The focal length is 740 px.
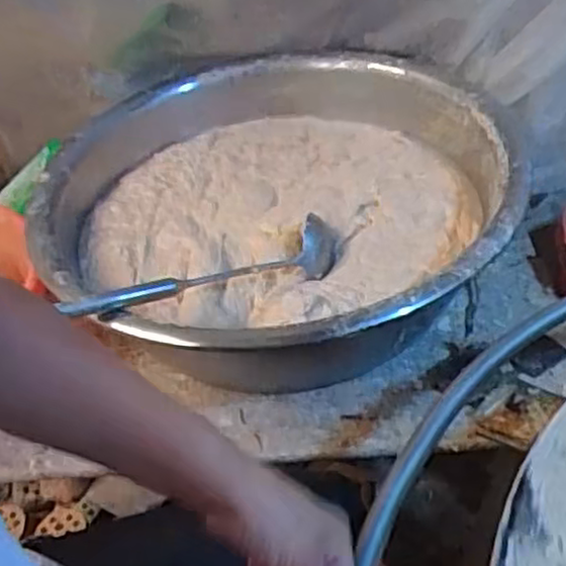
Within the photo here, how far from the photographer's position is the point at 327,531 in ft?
1.54

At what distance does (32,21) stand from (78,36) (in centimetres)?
7.0

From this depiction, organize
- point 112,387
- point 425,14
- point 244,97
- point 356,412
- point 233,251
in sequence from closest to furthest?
point 112,387 < point 356,412 < point 233,251 < point 425,14 < point 244,97

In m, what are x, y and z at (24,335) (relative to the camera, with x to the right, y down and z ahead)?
(-0.157, 0.032, 0.446)

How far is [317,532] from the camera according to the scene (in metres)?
0.46

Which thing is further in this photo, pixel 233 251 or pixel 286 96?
pixel 286 96

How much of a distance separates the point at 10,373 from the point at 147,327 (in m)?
0.28

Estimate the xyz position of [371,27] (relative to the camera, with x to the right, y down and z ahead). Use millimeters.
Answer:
(131, -378, 1102)

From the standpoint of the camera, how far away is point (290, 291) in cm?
85.2

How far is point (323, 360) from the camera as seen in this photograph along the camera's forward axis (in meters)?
0.85

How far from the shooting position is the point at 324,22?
1113 mm

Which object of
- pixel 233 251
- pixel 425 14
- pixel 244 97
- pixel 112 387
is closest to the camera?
pixel 112 387

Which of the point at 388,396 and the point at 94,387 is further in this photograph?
the point at 388,396

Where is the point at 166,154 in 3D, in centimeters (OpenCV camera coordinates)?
(-17.3, -19.1, 109.5)

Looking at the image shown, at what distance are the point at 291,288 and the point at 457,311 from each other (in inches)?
8.60

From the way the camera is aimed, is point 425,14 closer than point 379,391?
No

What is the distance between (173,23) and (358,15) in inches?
10.74

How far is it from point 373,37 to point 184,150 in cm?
32.8

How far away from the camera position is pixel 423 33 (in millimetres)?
1075

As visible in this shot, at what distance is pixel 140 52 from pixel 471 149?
1.643 ft

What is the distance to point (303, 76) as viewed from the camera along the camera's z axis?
1.15 metres

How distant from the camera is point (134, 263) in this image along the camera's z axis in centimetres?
92.9

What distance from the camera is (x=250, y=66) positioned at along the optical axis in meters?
1.15
